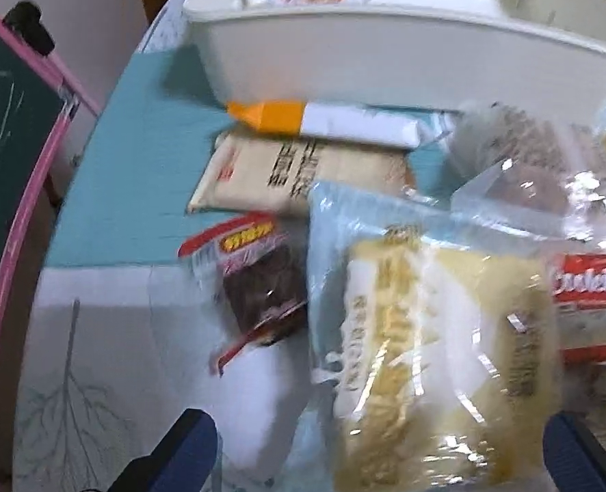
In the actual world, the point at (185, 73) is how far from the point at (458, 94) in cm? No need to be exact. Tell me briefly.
Around 22 cm, point to point.
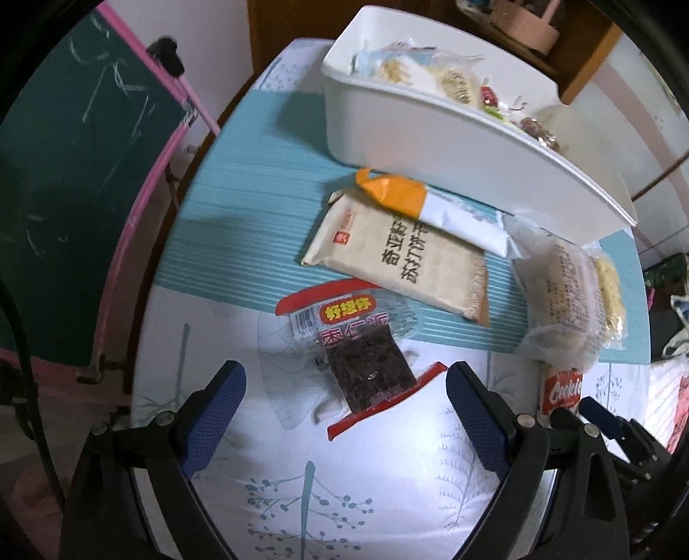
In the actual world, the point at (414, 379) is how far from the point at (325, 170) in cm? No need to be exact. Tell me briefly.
Around 16 cm, point to point.
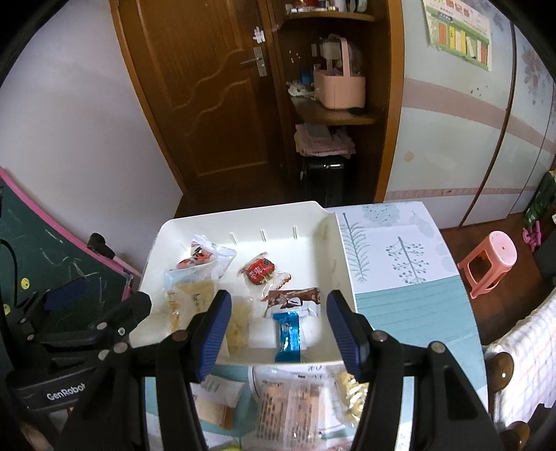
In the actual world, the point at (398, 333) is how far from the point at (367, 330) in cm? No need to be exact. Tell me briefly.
Around 26 cm, point to point.
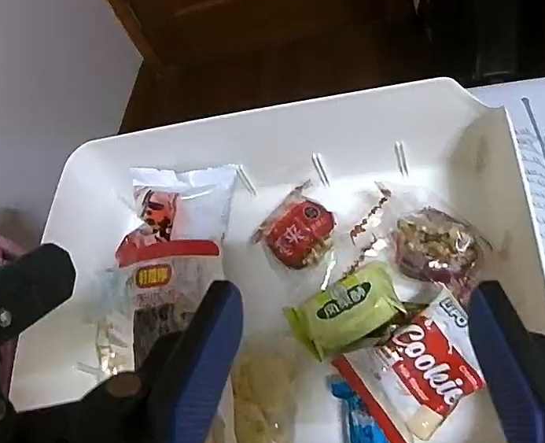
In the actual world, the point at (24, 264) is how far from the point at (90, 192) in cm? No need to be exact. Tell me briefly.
Around 25 cm, point to point.
